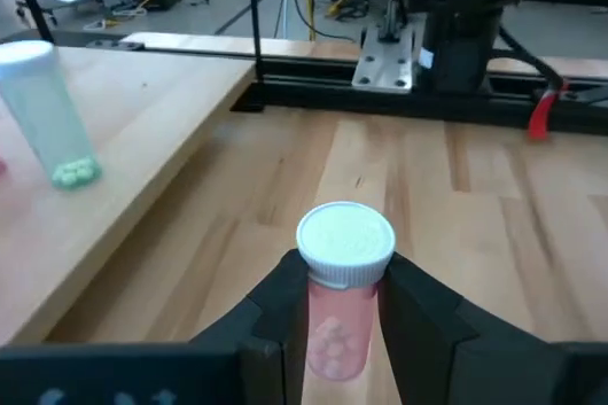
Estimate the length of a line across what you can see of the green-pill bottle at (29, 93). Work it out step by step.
True span: about 6.6 cm
Edges: (10, 42), (66, 189)
Span in the image = sqrt((66 - 10)^2 + (189 - 42)^2) = 157 px
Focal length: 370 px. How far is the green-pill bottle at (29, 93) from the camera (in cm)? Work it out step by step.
Depth = focal length * true span / span in the image = 370 * 6.6 / 157 = 15.6 cm
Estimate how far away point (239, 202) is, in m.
0.240
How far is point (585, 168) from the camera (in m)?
0.263
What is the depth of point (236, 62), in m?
0.303
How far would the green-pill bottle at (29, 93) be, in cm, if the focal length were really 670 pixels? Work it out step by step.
Depth = focal length * true span / span in the image = 670 * 6.6 / 157 = 28.2 cm
